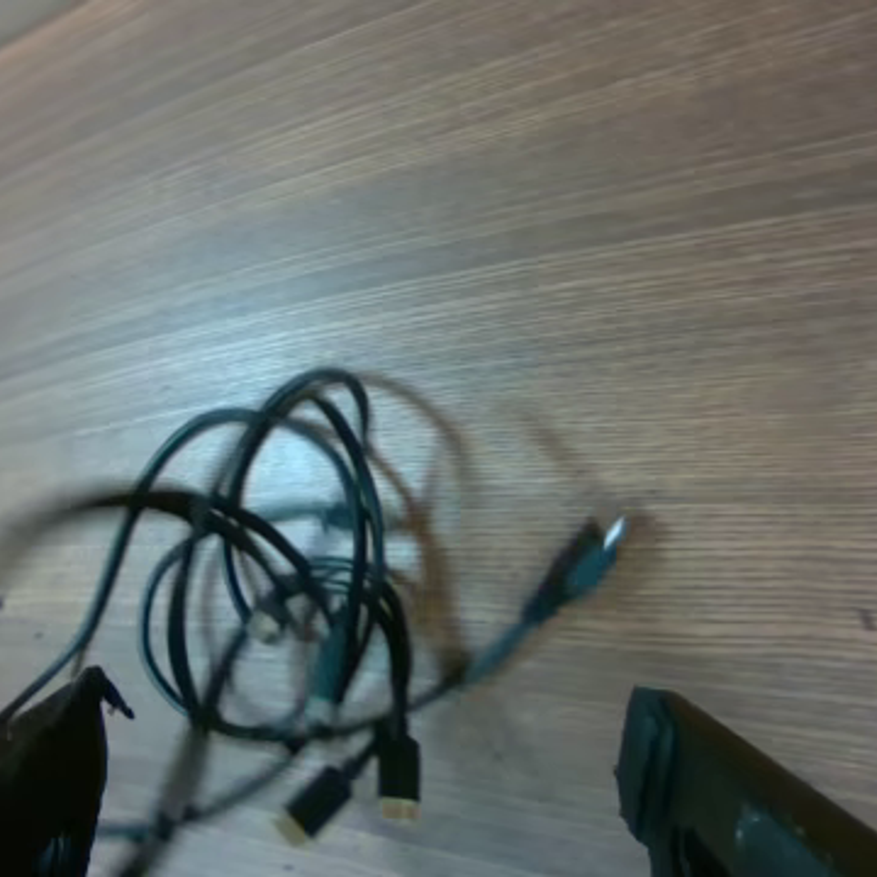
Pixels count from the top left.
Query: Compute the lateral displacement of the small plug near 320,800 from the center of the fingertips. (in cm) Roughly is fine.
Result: left by 2 centimeters
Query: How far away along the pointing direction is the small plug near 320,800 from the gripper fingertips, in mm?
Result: 141 millimeters
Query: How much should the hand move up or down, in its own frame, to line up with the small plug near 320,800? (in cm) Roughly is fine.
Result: down by 18 centimeters
